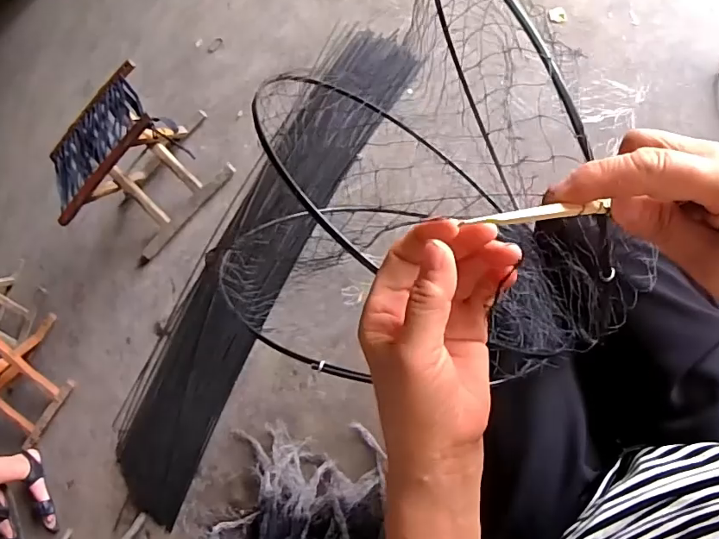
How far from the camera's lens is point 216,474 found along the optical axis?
981mm

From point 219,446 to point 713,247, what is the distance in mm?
973

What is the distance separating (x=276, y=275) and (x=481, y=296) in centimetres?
73.6

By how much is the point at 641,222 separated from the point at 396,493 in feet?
0.637

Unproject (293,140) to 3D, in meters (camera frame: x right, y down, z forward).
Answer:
(-0.143, -0.273, 1.105)

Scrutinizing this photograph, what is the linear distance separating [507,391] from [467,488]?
186 millimetres

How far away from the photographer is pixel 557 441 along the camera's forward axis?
42.3 centimetres

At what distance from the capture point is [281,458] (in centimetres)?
88.8

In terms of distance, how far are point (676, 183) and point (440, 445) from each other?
0.173 meters

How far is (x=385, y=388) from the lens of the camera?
0.273 metres

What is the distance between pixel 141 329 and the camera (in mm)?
1168

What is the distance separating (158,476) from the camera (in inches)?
39.73

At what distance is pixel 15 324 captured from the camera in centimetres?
140.5

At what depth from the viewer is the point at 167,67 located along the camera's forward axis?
4.765 feet

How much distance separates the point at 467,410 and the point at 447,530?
0.076 metres

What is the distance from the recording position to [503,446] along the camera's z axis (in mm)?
450

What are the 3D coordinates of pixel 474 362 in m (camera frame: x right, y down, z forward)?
(0.065, 0.053, 0.295)

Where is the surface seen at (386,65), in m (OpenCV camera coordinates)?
(0.049, -0.443, 1.097)
